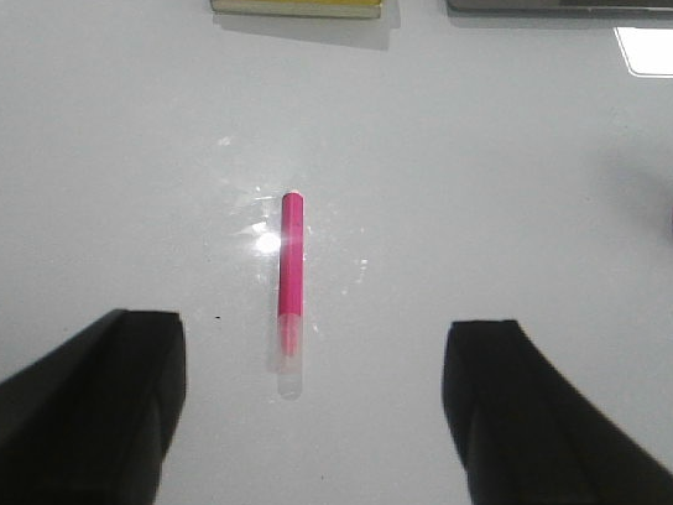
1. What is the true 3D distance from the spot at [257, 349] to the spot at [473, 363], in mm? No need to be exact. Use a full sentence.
As the crow flies, the spot at [257, 349] to the spot at [473, 363] is 300 mm.
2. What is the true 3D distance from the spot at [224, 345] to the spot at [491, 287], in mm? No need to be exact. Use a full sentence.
As the crow flies, the spot at [224, 345] to the spot at [491, 287] is 182 mm.
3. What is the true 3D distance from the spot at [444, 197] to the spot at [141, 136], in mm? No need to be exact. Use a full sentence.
As the crow flies, the spot at [444, 197] to the spot at [141, 136] is 237 mm.
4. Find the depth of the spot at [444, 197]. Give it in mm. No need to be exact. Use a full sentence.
From the lens, the spot at [444, 197] is about 450 mm away.
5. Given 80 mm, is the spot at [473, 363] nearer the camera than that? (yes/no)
No
